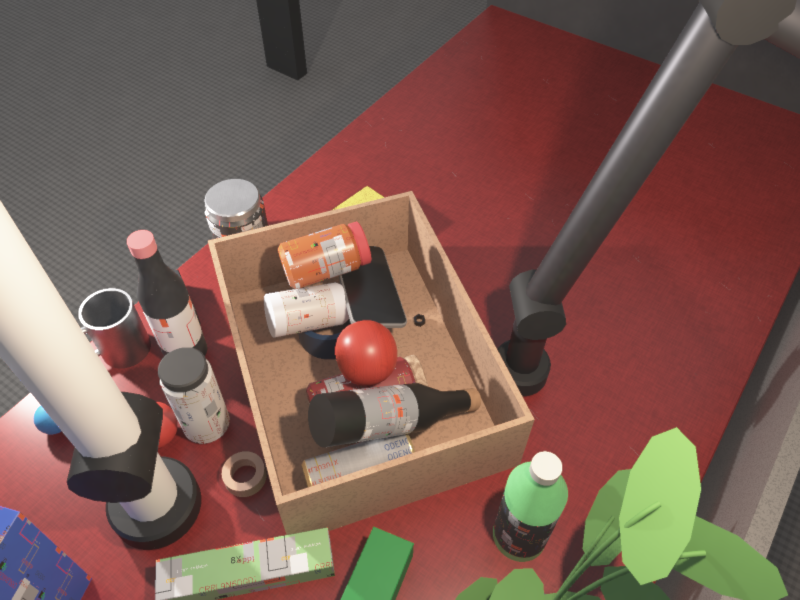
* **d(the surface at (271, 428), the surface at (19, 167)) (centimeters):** 207.7
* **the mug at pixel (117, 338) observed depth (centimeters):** 93.1
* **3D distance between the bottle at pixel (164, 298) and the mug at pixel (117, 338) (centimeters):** 11.6
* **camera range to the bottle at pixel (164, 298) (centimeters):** 86.9
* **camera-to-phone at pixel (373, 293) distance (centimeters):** 95.6
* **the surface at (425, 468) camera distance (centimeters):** 80.0
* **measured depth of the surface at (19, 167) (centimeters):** 250.4
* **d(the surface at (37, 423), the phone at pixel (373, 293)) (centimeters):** 45.8
